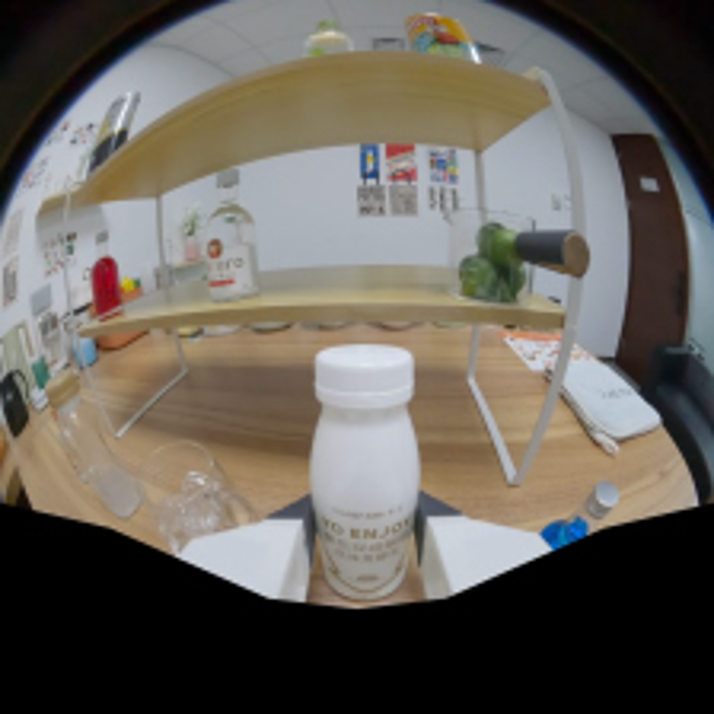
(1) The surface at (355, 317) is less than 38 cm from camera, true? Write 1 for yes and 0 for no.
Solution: 1
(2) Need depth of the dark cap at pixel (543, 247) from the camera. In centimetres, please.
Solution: 9.5 cm
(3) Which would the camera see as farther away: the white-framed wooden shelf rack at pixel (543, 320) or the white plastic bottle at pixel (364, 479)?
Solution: the white-framed wooden shelf rack
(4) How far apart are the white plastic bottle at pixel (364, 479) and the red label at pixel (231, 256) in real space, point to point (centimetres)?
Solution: 15.9 cm
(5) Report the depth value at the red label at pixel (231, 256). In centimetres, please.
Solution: 16.4 cm
